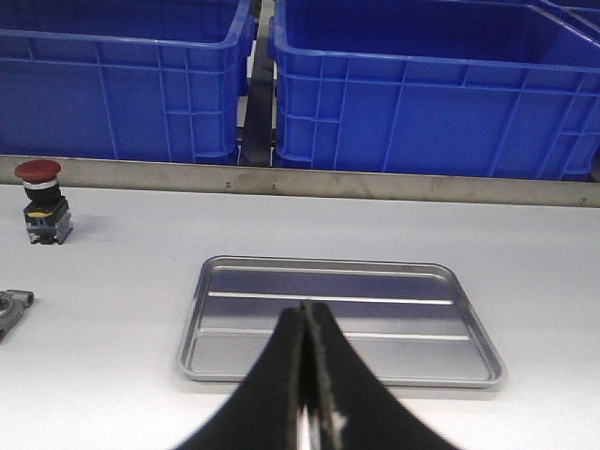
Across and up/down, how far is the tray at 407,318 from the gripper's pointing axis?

8.8 cm right, 14.8 cm down

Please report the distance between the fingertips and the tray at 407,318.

29.3 cm

